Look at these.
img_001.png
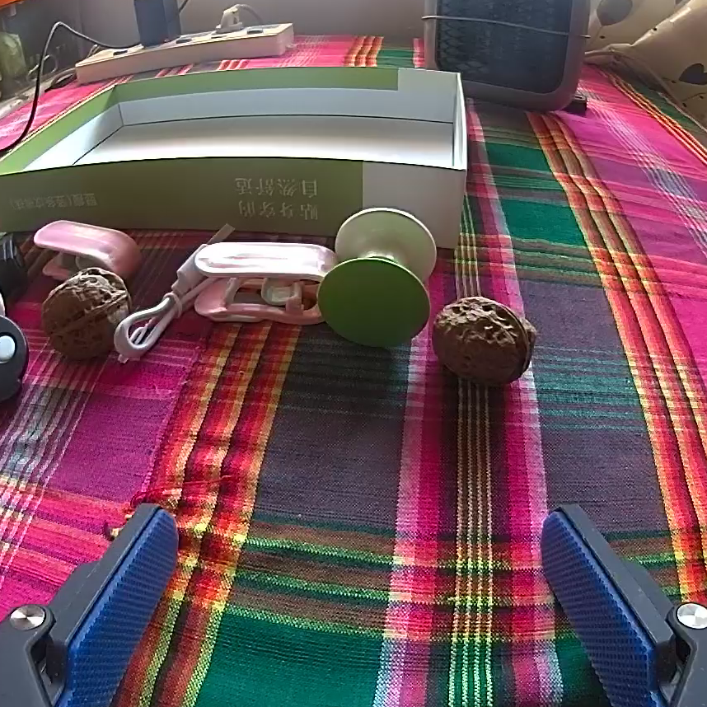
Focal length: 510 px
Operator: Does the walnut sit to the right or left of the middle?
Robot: Right
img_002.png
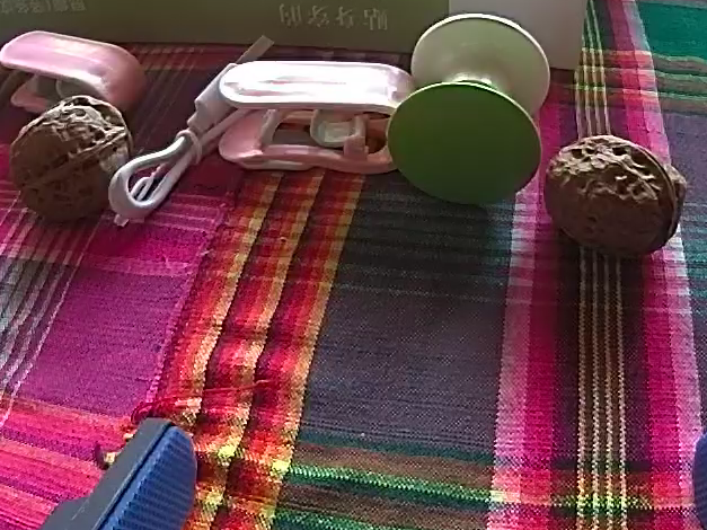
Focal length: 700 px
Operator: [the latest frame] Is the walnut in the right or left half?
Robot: Right
